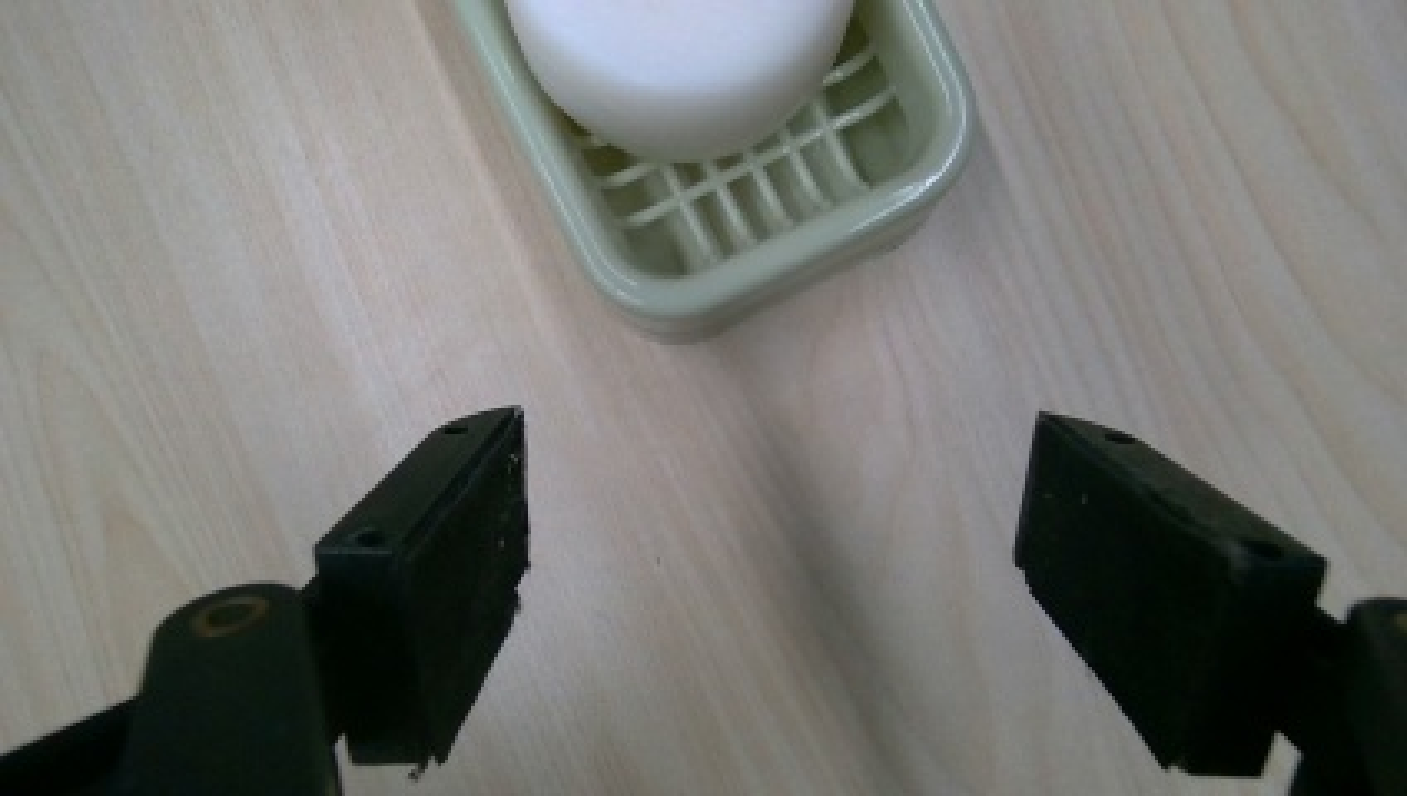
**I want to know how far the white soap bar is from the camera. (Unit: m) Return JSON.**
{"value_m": 0.121}

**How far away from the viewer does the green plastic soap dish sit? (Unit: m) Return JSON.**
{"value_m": 0.154}

